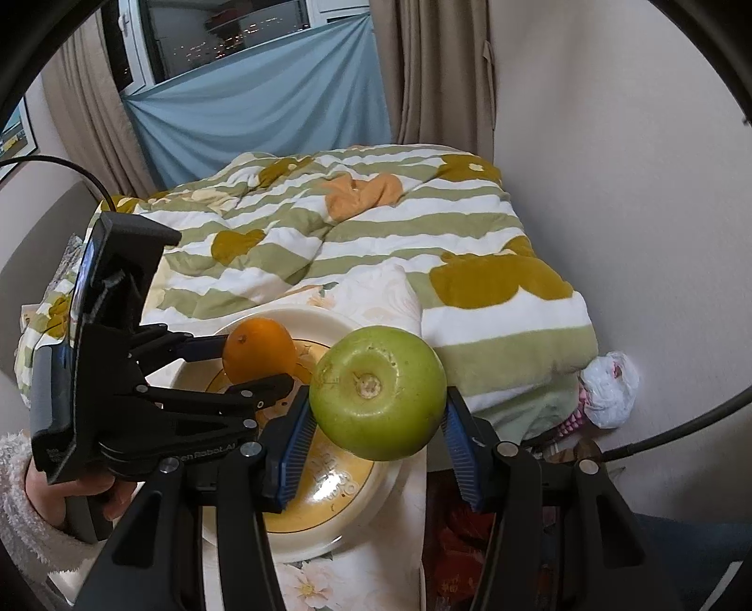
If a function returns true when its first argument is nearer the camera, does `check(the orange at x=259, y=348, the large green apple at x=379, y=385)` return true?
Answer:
No.
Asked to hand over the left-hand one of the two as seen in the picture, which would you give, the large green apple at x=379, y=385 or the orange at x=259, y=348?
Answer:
The orange.
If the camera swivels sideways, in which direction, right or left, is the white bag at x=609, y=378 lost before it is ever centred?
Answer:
Left.
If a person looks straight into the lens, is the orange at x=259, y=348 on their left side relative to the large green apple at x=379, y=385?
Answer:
No.
